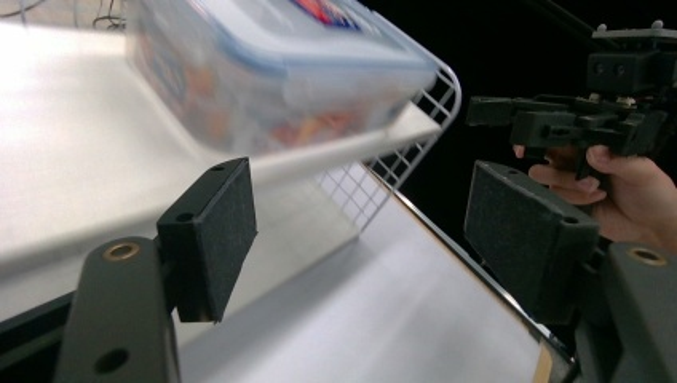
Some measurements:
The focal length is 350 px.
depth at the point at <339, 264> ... 17.6 inches
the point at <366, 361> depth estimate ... 14.5 inches
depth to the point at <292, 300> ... 14.9 inches
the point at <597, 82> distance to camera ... 11.5 inches
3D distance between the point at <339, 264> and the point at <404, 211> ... 8.1 inches
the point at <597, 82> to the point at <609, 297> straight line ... 12.1 inches
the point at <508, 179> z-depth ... 3.6 inches
